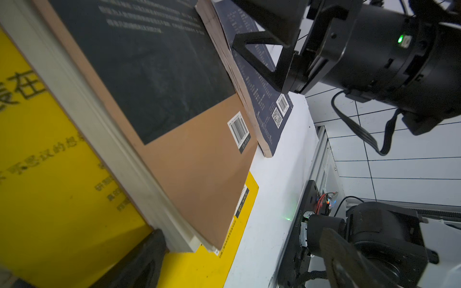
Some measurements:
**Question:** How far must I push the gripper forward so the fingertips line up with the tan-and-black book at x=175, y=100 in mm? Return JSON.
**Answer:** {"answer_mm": 42}

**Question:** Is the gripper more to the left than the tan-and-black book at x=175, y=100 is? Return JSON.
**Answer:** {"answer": false}

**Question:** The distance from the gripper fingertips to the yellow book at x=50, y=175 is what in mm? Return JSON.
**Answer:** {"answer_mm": 92}

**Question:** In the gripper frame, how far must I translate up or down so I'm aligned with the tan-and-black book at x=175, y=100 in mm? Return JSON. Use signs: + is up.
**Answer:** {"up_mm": 65}

